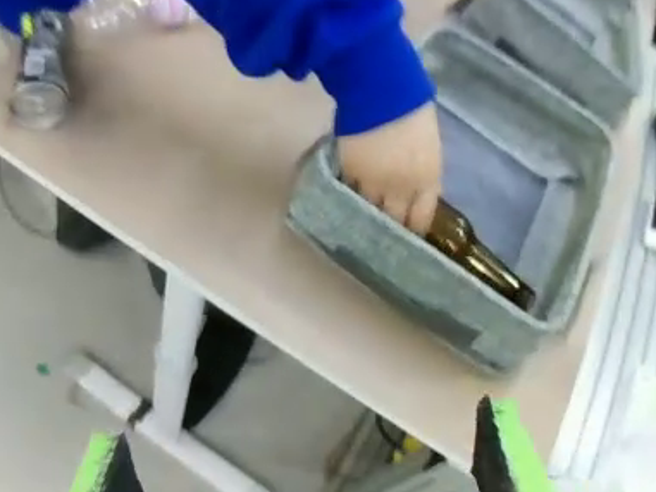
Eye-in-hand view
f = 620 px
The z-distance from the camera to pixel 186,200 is 0.500 m.
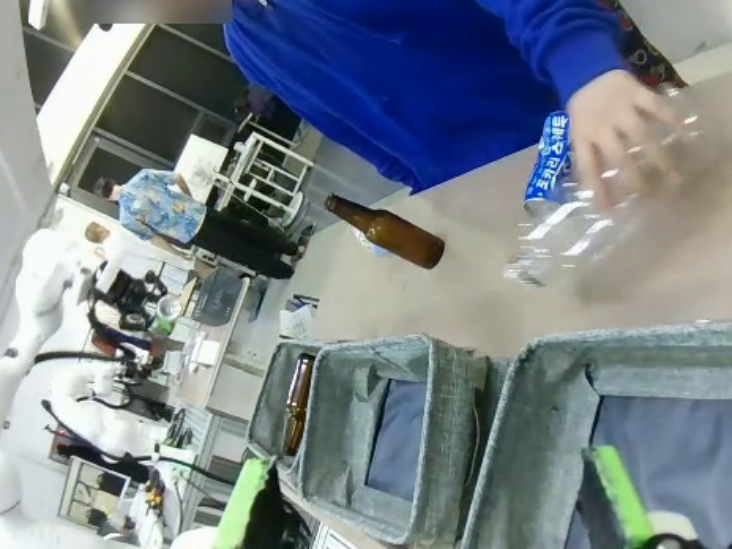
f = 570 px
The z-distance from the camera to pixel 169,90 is 5.808 m.
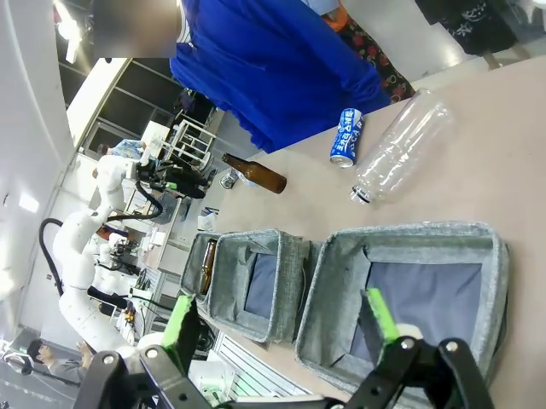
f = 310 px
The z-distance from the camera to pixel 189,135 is 5.137 m.
